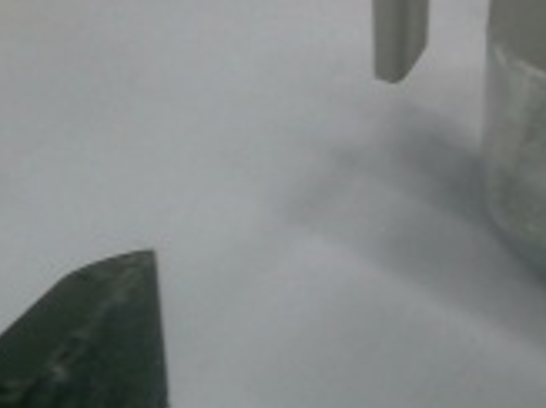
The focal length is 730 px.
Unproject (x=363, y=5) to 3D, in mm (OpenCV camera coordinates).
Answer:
(35, -74, 277)

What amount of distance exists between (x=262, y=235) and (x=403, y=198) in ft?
0.143

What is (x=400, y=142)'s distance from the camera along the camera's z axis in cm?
23.2

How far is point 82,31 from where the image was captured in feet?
0.981

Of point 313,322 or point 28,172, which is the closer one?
point 313,322

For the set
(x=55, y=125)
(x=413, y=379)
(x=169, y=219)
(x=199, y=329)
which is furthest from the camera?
(x=55, y=125)

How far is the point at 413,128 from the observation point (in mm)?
235

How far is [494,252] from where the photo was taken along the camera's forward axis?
0.655 feet

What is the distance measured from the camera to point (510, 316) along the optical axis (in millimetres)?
187

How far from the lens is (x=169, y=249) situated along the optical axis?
0.224 meters

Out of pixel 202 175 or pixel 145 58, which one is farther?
pixel 145 58

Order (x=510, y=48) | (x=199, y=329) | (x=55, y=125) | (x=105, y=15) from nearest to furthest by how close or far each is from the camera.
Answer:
(x=510, y=48) < (x=199, y=329) < (x=55, y=125) < (x=105, y=15)

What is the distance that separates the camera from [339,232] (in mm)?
215

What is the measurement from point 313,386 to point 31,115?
0.496 feet

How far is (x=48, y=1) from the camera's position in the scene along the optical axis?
1.034 ft

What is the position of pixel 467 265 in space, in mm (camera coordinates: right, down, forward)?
(55, 17, 199)

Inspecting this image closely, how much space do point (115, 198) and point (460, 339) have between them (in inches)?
4.69

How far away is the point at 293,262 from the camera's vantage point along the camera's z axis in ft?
0.695

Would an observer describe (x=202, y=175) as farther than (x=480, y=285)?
Yes

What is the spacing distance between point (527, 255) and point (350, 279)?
0.165 ft

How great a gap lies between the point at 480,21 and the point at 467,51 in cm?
1.6

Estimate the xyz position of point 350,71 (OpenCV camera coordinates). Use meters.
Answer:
(0.028, -0.046, 0.256)

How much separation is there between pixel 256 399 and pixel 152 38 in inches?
6.15
